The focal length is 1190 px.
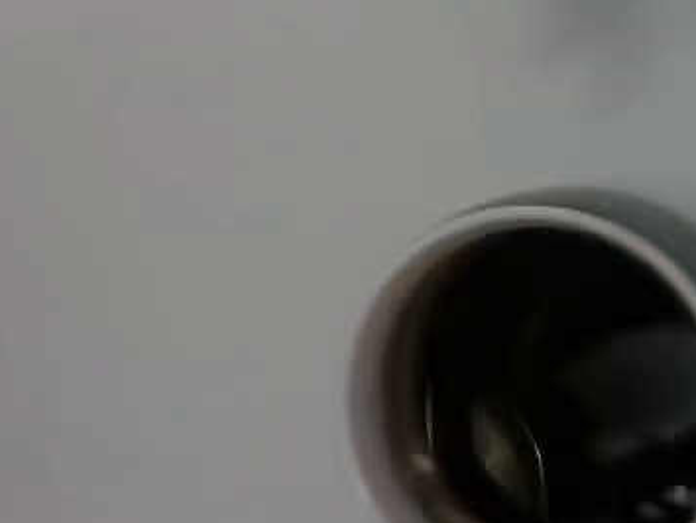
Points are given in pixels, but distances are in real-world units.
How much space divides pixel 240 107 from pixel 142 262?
5.7cm

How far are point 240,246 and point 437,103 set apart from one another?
0.072 metres

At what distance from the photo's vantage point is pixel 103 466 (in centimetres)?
36.7

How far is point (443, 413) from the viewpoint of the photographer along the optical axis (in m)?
0.300

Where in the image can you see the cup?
(374, 419)

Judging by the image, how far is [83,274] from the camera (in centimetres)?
37.0

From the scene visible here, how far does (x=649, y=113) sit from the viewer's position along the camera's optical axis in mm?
308

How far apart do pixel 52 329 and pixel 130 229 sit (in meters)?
0.041

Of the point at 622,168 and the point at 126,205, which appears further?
the point at 126,205

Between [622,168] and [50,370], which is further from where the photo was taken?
[50,370]

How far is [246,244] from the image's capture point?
1.151 ft

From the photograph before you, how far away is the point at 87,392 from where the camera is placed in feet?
1.213

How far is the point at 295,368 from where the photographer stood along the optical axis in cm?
34.5

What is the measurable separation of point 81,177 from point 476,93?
5.04 inches

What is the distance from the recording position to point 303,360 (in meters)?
0.344

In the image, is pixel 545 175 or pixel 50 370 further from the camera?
pixel 50 370

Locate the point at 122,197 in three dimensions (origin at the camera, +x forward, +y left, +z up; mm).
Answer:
(366, 69, 20)

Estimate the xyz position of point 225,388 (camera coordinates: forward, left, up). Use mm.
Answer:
(353, 36, -37)
